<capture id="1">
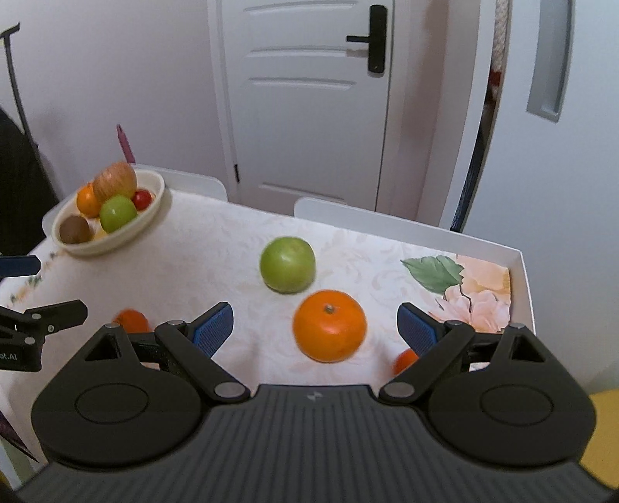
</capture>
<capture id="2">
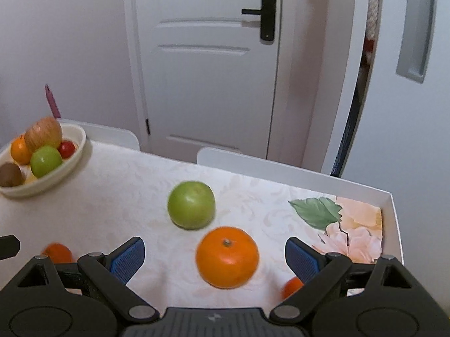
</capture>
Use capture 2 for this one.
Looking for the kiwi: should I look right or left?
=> Left
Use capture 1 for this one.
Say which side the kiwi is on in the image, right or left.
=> Left
